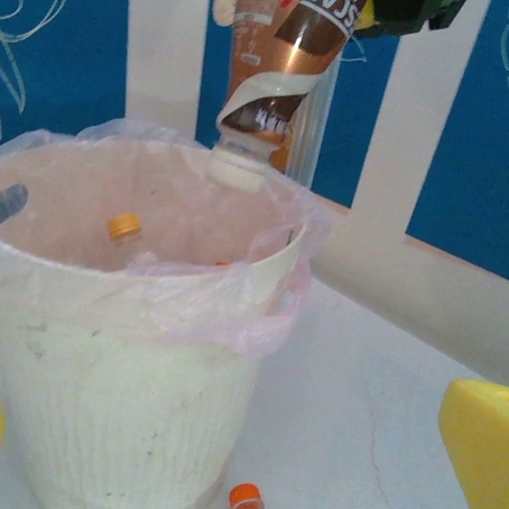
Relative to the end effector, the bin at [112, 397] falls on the left.
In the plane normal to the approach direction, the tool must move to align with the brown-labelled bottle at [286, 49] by 0.031 m to the right and 0.063 m up.
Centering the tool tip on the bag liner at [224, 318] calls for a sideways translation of 0.004 m to the right.
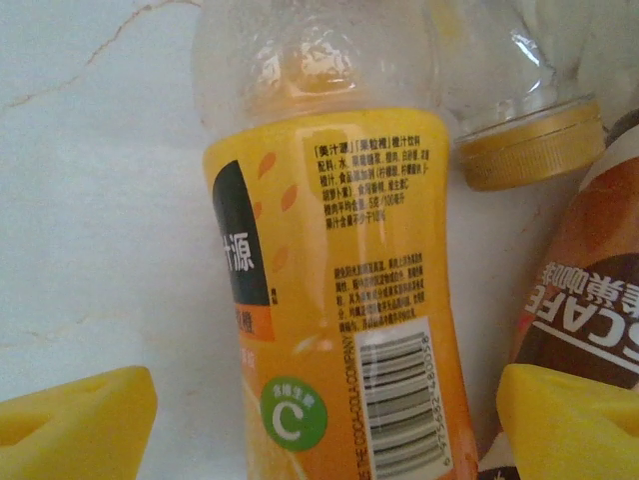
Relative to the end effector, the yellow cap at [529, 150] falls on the right.
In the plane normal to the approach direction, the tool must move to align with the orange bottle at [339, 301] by 0.002 m to the right and 0.027 m up.
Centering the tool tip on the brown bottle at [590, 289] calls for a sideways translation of 0.074 m to the right.
